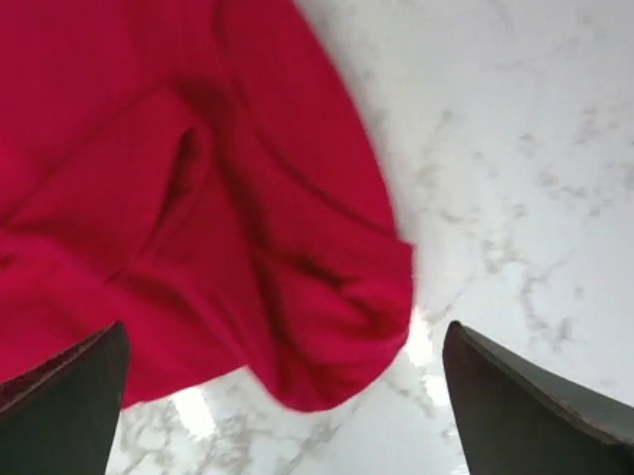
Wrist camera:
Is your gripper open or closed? Open.
How far away from the viewer does the crumpled red cloth near 51,131 sit? 10 inches
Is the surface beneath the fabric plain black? No, it's white with grey marbling.
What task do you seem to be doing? Probably picking up or folding a cloth.
Calculate the distance from the crumpled red cloth near 51,131 to the spot at 486,390. 9 inches
